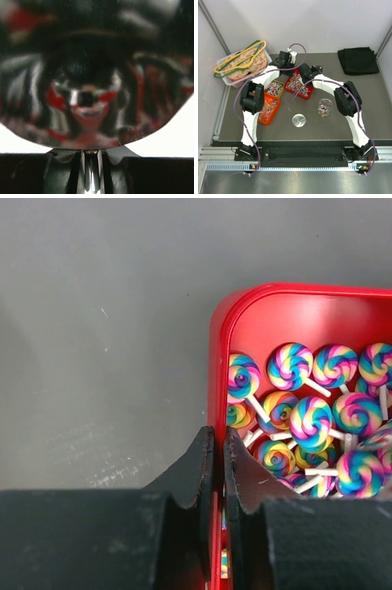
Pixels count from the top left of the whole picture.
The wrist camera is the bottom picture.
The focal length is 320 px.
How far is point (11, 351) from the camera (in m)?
0.198
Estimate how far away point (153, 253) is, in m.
0.194
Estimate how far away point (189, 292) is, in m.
0.198
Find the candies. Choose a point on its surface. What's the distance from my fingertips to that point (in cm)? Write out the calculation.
Where the fingertips would meet: pixel (220, 435), depth ≈ 14.9 cm
Candies: pixel (312, 423), depth ≈ 18.6 cm
Ahead = object depth - fingertip depth = 18.6 - 14.9 = 3.7 cm
Right of the fingertips ≈ 5.4 cm
Down from the fingertips ≈ -0.3 cm
Straight-line distance = sqrt(ahead^2 + right^2 + down^2) = sqrt(3.7^2 + 5.4^2 + (-0.3)^2) = 6.6 cm
